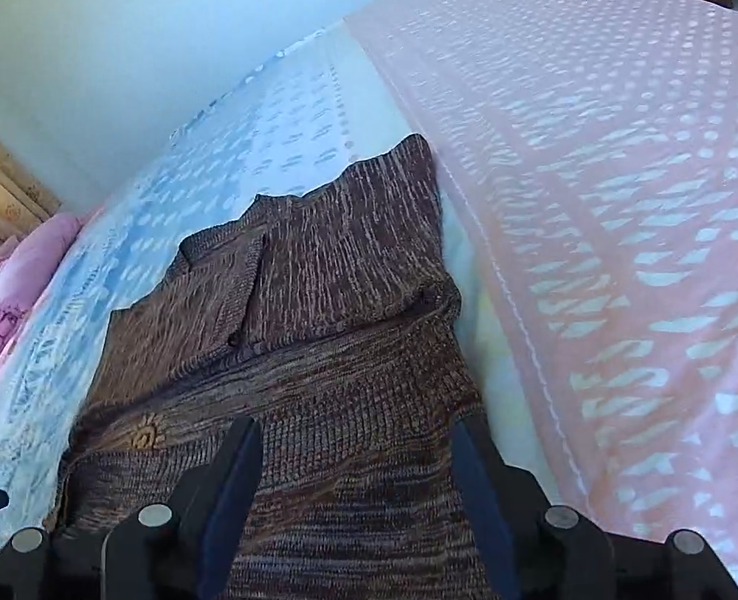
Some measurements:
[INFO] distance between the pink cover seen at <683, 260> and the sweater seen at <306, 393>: 0.202 m
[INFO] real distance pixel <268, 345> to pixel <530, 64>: 0.335 m
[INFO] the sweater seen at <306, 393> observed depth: 0.242 m
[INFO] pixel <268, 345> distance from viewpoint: 0.284 m
